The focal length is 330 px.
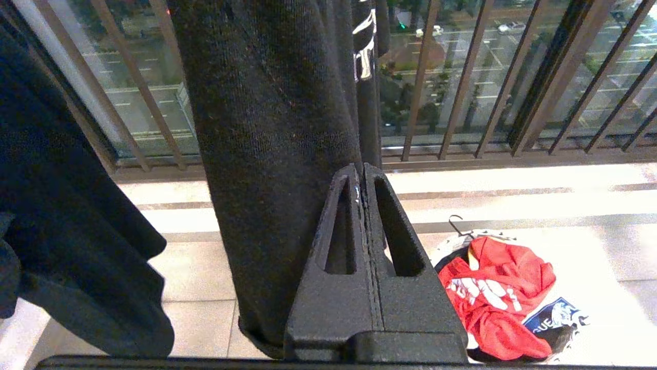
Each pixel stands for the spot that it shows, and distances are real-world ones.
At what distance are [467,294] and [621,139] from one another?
836mm

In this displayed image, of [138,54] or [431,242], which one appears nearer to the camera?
[138,54]

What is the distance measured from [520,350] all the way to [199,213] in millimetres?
1080

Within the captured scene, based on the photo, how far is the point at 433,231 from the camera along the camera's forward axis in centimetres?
128.7

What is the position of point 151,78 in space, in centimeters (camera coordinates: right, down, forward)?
(-50.9, -30.5, 95.4)

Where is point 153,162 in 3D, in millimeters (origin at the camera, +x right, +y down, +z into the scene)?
(-613, -82, 1159)

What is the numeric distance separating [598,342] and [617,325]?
0.10m

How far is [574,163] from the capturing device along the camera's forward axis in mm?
1137

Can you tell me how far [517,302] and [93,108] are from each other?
1313 mm

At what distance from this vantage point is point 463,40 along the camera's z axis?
0.86 meters

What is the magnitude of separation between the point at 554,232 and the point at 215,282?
50.33 inches

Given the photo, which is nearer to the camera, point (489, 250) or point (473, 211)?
point (489, 250)

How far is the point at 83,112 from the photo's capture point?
1048mm

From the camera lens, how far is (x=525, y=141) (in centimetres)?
109.4

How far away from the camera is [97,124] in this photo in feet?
3.59

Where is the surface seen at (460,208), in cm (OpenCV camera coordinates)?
(48.1, 8.3, 123.9)

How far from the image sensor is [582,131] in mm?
1110

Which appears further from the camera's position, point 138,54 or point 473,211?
point 473,211

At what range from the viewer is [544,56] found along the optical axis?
0.92m

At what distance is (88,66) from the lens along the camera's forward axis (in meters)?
0.95

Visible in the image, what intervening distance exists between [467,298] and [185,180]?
3.095 feet
